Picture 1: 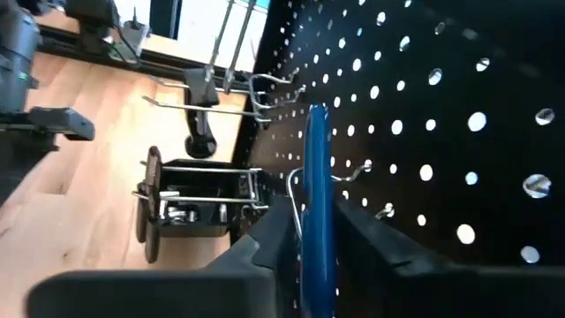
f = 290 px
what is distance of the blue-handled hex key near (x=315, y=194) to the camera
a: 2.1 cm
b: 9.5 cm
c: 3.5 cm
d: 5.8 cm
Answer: b
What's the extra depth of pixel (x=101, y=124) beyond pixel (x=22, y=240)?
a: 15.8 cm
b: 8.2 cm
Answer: a
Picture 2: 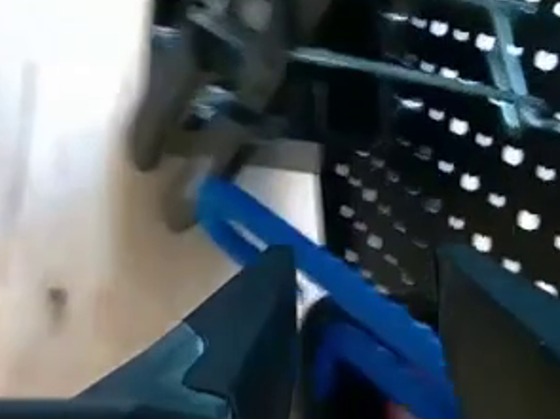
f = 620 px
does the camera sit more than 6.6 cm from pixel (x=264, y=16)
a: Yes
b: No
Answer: a
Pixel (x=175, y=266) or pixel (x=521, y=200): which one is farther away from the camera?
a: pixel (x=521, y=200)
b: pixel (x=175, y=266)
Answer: b
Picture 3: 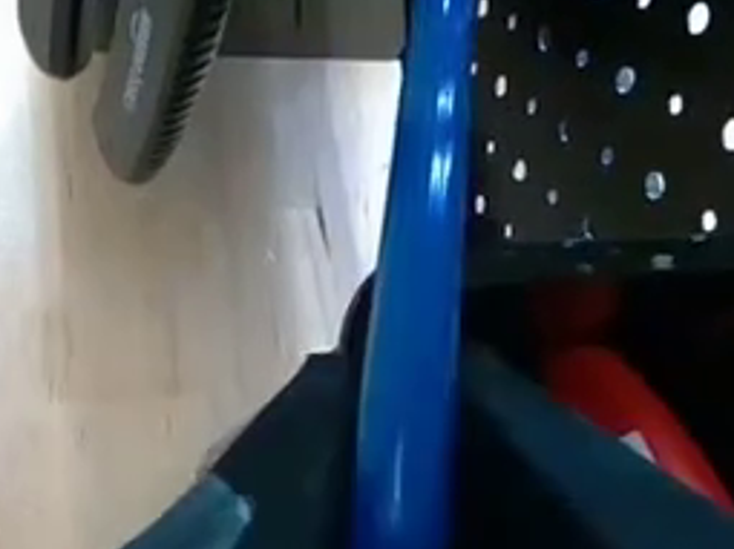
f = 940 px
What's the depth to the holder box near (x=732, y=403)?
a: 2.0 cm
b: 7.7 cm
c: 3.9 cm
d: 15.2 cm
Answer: d
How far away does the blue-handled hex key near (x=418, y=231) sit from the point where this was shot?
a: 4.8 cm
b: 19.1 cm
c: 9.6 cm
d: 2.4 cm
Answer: c
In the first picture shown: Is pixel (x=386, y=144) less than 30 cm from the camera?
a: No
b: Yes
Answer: b
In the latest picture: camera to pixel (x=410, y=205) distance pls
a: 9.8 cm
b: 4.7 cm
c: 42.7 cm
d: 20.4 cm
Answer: a
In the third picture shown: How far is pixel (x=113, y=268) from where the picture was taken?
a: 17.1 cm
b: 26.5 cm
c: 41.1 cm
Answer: b
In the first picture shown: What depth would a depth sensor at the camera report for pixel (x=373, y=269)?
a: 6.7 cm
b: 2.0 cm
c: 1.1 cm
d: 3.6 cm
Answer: a
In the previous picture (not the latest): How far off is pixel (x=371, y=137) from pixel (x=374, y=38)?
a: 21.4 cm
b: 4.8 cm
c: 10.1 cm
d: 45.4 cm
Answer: b
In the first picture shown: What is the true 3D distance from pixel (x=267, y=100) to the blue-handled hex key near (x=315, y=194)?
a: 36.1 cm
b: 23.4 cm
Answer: b
